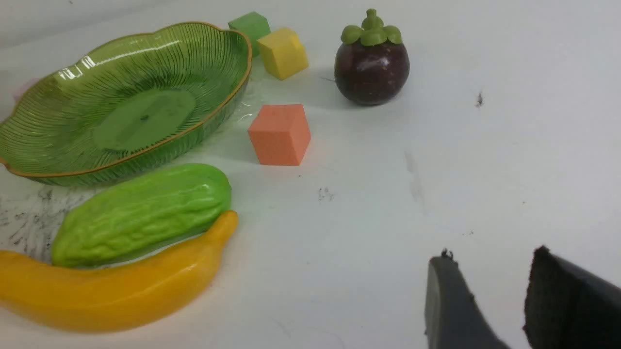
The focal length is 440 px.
The mangosteen at <371, 68> is roughly 0.066 meters across.
